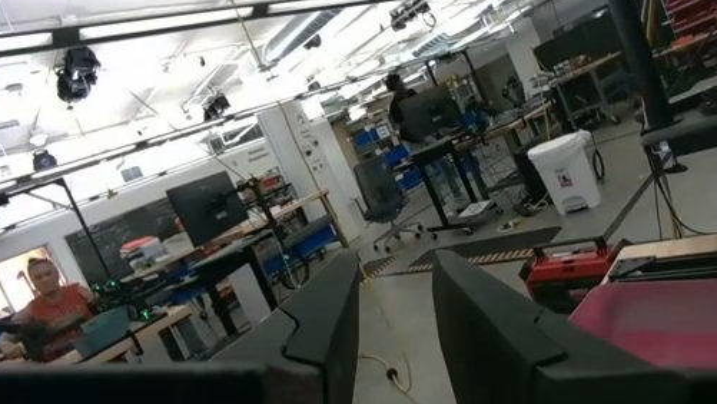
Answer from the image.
the camera and the spot at pixel (510,212) less than 10 m apart?

Yes

The spot at pixel (550,262) closer than the spot at pixel (704,282)?

No

Taking 6.4 m as the threshold, is the spot at pixel (405,367) beyond it from the camera?

No

What's the depth of the spot at pixel (223,245) in this frame?

3.47 m

camera to the spot at pixel (149,333) distance pls

2.48 m

Estimate how far from the lens the spot at pixel (425,59) is.

5.40 m

